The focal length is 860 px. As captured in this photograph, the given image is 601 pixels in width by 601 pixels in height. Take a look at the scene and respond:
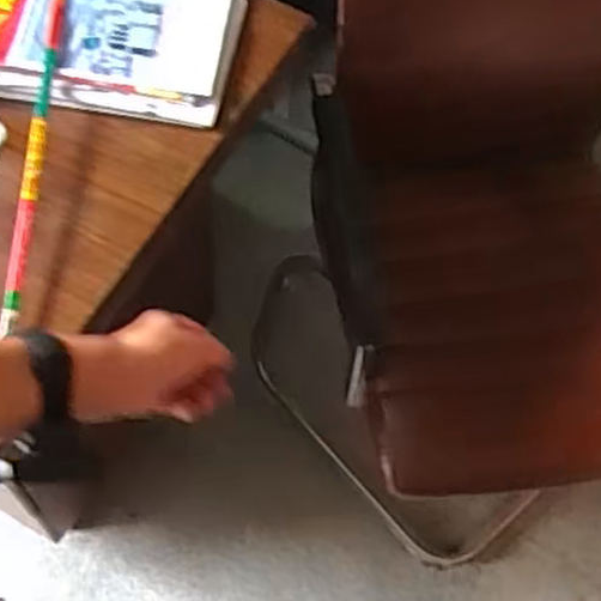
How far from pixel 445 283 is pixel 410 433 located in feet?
0.763

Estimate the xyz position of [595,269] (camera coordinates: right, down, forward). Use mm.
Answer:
(409, -40, 1222)

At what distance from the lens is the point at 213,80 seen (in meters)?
0.957

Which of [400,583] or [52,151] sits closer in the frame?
[52,151]

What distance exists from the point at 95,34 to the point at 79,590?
2.875 feet

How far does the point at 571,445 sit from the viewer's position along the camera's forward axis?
1.104 meters

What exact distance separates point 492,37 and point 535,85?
0.372 feet

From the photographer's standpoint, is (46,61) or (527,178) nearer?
(46,61)

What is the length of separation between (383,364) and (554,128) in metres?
0.453

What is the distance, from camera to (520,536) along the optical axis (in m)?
1.465

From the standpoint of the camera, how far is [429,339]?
1149 mm

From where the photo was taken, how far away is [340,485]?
1531mm

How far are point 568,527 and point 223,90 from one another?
967 mm

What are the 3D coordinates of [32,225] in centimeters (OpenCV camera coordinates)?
(-27.1, -7.5, 86.1)

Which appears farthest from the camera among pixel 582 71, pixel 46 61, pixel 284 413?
pixel 284 413

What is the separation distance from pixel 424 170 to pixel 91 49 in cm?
49.7

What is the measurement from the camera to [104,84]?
0.943m

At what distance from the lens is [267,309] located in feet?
5.207

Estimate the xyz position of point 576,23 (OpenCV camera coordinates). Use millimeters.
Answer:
(360, -361, 1167)

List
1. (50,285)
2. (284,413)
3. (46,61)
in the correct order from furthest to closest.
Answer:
1. (284,413)
2. (46,61)
3. (50,285)

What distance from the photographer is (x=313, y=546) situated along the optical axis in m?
1.434

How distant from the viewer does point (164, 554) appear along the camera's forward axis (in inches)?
55.76
